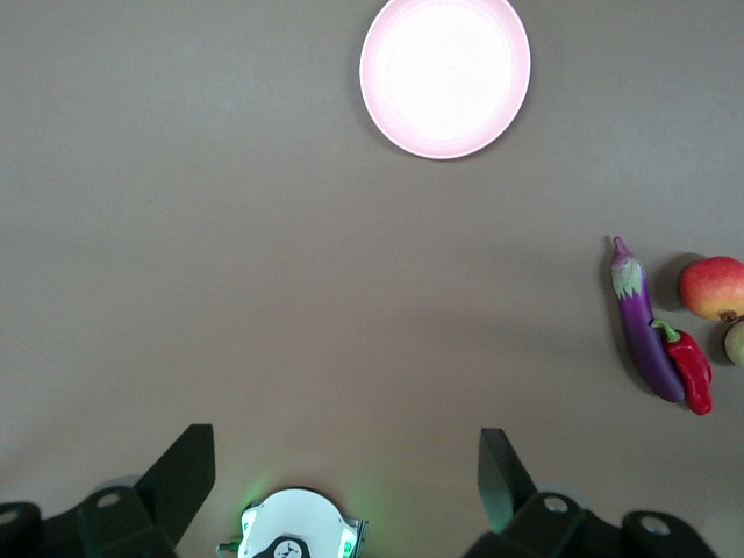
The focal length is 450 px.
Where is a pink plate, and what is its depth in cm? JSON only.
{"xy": [445, 63], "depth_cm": 54.1}
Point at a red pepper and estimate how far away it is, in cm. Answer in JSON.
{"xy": [691, 363], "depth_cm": 59.0}
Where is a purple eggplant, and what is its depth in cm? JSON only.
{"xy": [652, 360], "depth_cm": 59.4}
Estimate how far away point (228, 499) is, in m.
0.722
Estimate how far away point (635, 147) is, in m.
0.559
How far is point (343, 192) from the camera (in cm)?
59.2
